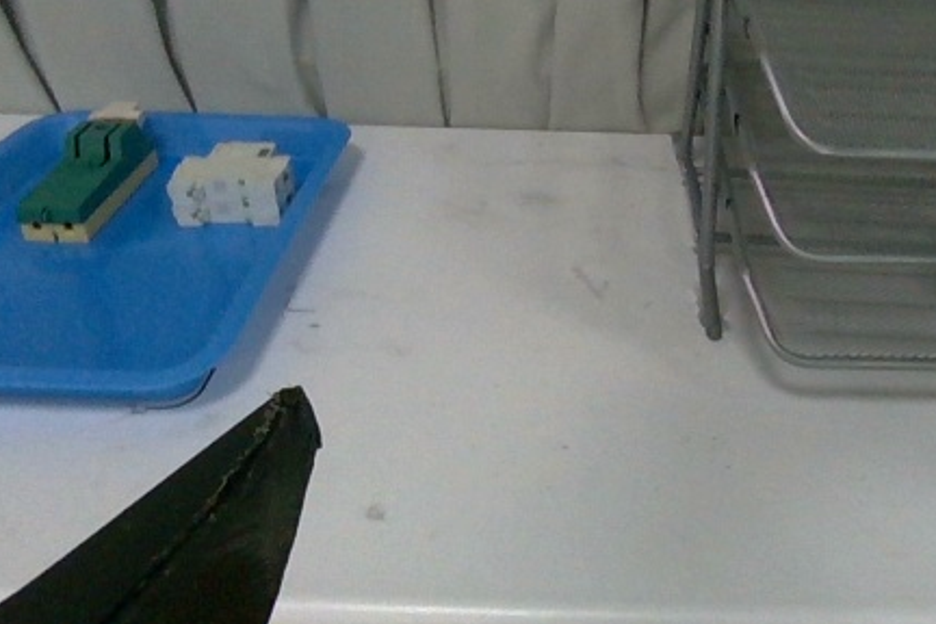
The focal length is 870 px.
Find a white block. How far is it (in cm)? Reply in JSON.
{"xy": [232, 185], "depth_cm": 60.8}
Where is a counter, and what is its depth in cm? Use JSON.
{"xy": [534, 339], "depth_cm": 52.5}
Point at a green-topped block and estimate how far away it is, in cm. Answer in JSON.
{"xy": [87, 174], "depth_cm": 61.9}
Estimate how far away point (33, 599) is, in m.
0.07
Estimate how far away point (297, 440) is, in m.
0.10
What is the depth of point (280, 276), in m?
0.57
